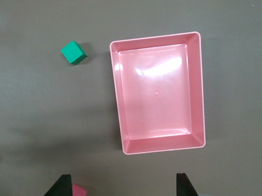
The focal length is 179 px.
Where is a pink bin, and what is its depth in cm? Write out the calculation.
Pixel: (197, 92)
Edges: (154, 37), (167, 150)
Size in the image = sqrt((167 - 154)^2 + (150 - 37)^2) = 114 px
True size: about 32.4 cm
Distance = focal length * true size / size in the image = 179 * 32.4 / 114 = 50.9 cm
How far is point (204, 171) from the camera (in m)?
0.632
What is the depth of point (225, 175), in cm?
63.3
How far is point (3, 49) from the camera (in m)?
0.574
